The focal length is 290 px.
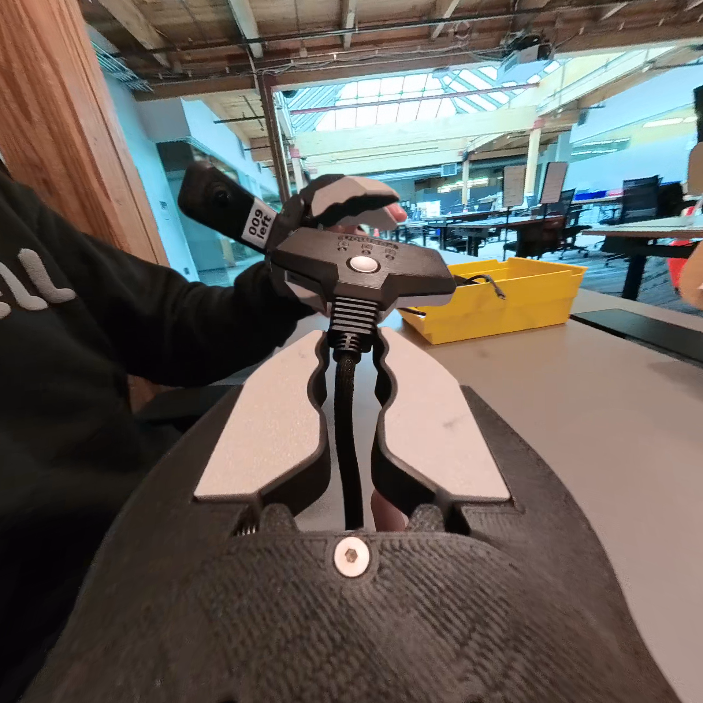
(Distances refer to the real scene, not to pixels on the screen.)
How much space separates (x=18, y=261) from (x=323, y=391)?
1.117ft

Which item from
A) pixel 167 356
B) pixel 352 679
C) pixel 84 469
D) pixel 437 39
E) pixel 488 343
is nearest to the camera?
pixel 352 679

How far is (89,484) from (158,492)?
0.270 meters

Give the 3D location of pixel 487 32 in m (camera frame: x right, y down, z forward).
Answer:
(1.905, -4.487, 4.142)

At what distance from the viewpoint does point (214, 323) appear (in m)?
0.391

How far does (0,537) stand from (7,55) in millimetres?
856

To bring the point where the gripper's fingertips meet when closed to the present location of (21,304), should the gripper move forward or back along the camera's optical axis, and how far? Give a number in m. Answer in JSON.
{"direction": "forward", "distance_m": 0.111}

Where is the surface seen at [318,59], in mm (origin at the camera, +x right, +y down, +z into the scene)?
(-468, -4120, 4167)

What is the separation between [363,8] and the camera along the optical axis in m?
3.770

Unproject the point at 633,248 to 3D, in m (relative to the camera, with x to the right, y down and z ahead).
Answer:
(1.664, -0.608, 1.740)

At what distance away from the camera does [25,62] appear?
21.52 inches

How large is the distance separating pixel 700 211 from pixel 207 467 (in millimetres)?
3106

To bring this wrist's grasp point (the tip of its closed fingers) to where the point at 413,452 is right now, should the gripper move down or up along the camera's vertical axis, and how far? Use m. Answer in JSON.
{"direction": "down", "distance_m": 0.033}

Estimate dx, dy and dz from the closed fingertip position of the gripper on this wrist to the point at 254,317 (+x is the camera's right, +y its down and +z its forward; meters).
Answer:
(-0.124, -0.036, 0.234)

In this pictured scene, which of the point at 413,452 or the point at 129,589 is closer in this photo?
the point at 129,589

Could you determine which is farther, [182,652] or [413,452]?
[413,452]

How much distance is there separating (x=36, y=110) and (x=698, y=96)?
7.661 feet

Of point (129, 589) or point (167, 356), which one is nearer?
point (129, 589)

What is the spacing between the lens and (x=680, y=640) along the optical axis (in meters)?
0.154

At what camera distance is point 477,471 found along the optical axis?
0.223 ft

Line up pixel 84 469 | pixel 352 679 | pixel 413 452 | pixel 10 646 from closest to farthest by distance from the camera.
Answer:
pixel 352 679, pixel 413 452, pixel 10 646, pixel 84 469

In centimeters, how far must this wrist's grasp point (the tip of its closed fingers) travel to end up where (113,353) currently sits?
34.4

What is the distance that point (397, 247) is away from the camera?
0.170 metres

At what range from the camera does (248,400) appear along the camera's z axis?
8.8 centimetres

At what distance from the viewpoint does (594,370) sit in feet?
1.302

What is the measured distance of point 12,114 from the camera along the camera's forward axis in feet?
1.885

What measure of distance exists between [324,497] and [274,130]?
560.7cm
